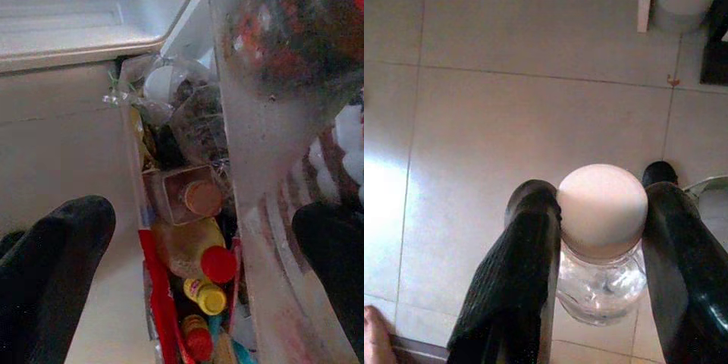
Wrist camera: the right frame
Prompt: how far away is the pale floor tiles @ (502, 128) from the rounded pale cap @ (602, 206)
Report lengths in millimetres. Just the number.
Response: 612

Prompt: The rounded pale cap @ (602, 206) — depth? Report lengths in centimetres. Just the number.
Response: 8.8

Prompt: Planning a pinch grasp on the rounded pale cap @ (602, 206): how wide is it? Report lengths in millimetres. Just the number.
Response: 24

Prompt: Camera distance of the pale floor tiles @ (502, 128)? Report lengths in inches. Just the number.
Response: 26.1

